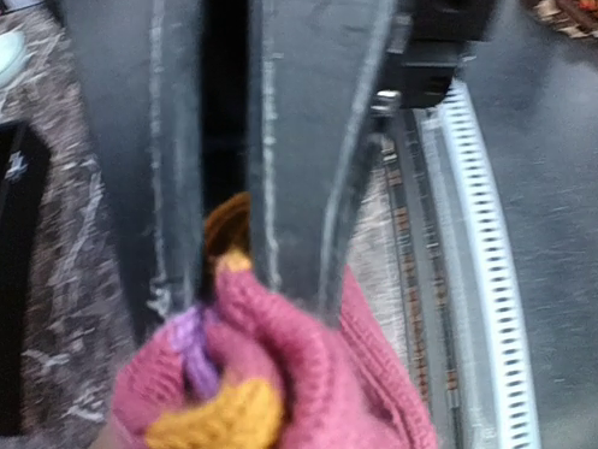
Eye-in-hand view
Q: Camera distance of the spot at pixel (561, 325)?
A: The distance from the camera to the spot at pixel (561, 325) is 36.7 centimeters.
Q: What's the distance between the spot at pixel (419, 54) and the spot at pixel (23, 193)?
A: The actual distance between the spot at pixel (419, 54) and the spot at pixel (23, 193) is close to 46.3 centimeters.
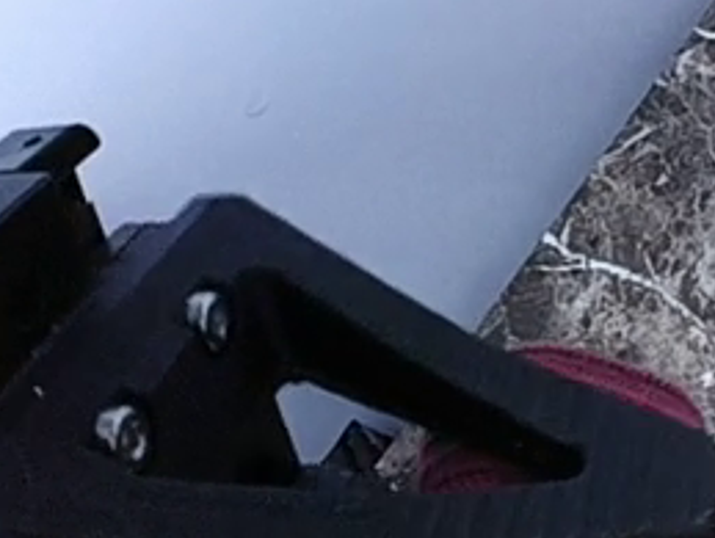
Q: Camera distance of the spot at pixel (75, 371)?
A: The distance from the camera to the spot at pixel (75, 371) is 10.1 centimeters.
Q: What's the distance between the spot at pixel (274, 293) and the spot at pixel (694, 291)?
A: The actual distance between the spot at pixel (274, 293) and the spot at pixel (694, 291) is close to 38.0 centimeters.
